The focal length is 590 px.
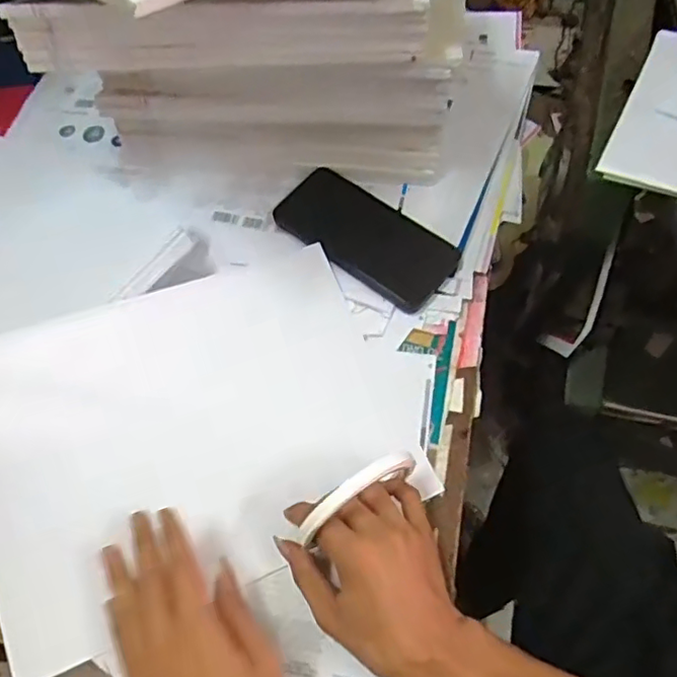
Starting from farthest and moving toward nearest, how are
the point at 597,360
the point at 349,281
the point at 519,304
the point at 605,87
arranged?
the point at 519,304
the point at 597,360
the point at 605,87
the point at 349,281

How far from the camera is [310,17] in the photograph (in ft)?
1.45

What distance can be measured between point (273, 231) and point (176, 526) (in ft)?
0.94

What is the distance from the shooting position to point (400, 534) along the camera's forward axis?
37.2 centimetres

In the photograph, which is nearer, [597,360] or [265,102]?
[265,102]

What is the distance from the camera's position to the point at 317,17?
17.45 inches

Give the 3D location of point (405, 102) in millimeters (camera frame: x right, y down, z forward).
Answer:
(59, -206, 517)

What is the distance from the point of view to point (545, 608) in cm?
58.1

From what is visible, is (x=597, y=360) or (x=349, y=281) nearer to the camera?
(x=349, y=281)

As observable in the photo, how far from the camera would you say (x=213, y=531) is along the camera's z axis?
42.6 cm

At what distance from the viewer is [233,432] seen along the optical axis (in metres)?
0.45

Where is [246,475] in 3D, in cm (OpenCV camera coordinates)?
(-6.8, 10.2, 44.1)

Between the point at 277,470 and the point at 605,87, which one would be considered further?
the point at 605,87

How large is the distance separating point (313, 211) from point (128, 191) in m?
0.18

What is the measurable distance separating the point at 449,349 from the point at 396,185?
18.1 cm

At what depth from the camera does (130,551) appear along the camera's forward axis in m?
0.38

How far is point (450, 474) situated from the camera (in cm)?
45.6

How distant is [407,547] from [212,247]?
32.4cm

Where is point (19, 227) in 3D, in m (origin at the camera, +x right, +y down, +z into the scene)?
(-0.293, -0.102, 0.544)

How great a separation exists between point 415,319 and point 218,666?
1.001ft

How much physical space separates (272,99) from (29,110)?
292 millimetres

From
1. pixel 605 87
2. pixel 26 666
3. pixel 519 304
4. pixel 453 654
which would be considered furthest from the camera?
pixel 519 304

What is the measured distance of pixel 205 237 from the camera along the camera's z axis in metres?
0.56
